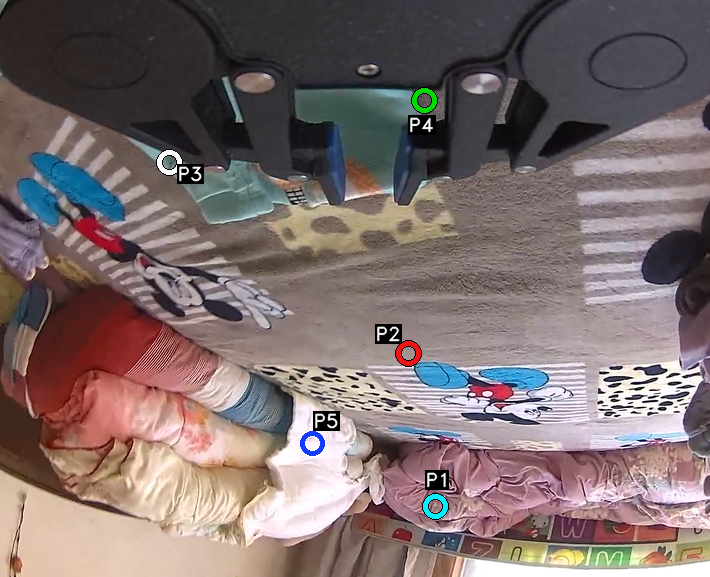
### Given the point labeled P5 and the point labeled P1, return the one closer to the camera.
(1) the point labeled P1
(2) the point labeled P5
2

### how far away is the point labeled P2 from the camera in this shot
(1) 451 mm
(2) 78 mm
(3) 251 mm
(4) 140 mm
1

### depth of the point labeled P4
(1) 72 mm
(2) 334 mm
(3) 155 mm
3

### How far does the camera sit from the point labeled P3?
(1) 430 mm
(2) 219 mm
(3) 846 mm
2

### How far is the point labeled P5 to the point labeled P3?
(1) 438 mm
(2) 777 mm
2

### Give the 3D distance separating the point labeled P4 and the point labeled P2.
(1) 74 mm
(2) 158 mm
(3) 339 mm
3

